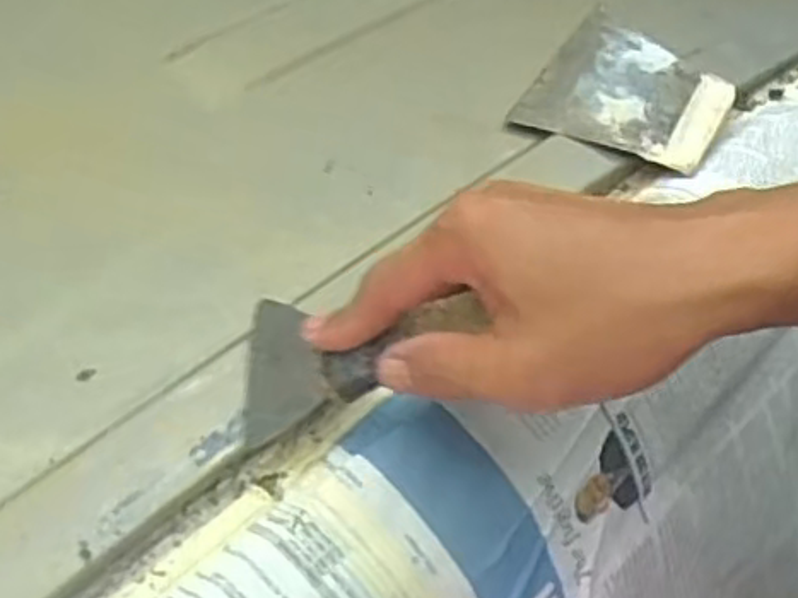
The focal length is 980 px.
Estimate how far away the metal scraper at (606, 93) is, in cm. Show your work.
Endpoints: (545, 64), (707, 151)
Actual size ≈ 10.4 cm
Apparent size = √((707 - 545)² + (151 - 64)²) = 184 px
Distance = focal length × actual size / apparent size = 980 × 10.4 / 184 = 55.4 cm
